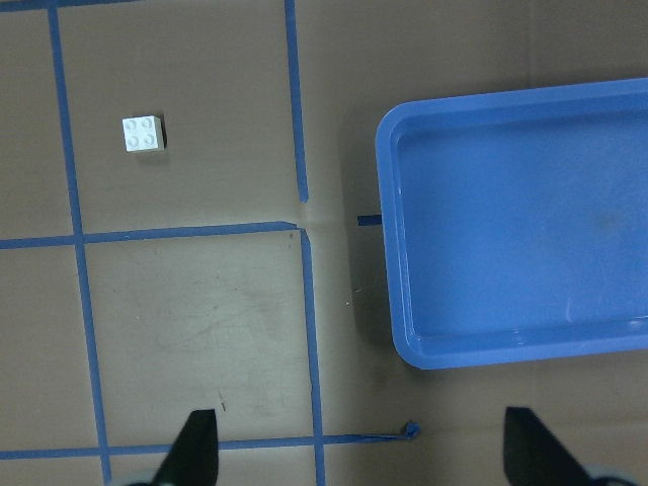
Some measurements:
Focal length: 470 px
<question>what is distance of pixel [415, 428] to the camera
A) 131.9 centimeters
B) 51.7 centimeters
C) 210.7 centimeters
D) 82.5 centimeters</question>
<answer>B)</answer>
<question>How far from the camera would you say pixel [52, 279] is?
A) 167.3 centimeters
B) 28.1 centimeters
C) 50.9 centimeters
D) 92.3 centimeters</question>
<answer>C)</answer>
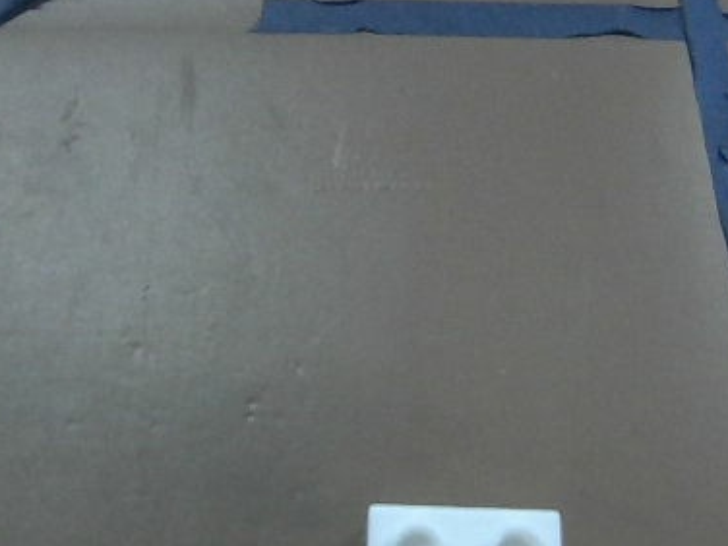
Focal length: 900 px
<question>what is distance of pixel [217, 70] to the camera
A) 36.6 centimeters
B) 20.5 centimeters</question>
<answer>B)</answer>
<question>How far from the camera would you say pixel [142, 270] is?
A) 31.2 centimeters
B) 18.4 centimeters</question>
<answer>B)</answer>
